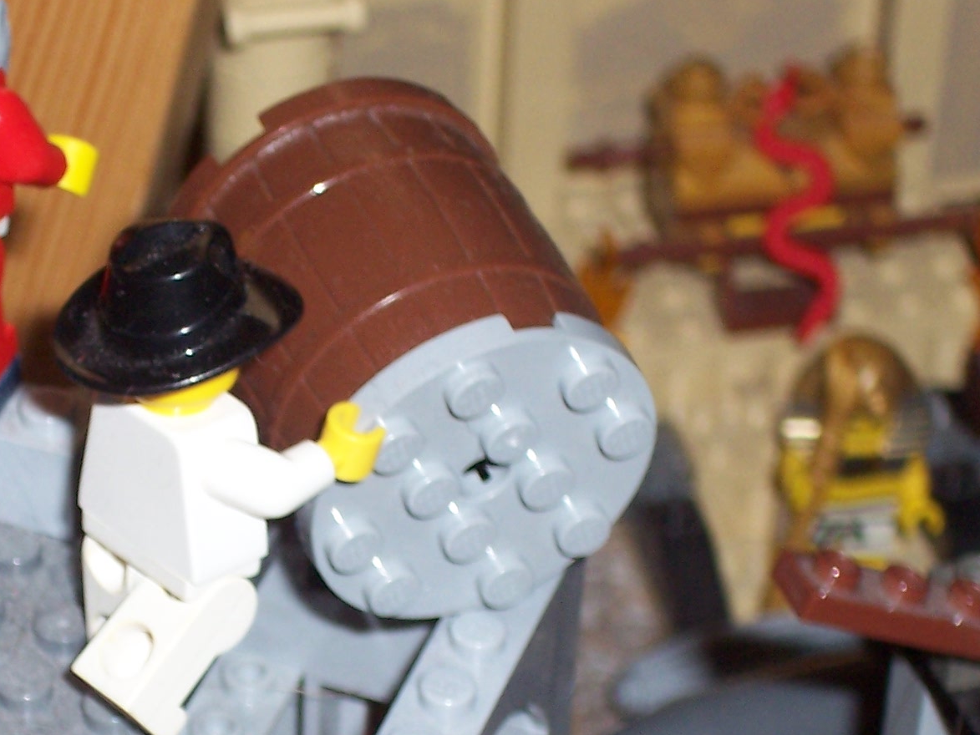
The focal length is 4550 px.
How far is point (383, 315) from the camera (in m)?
0.379
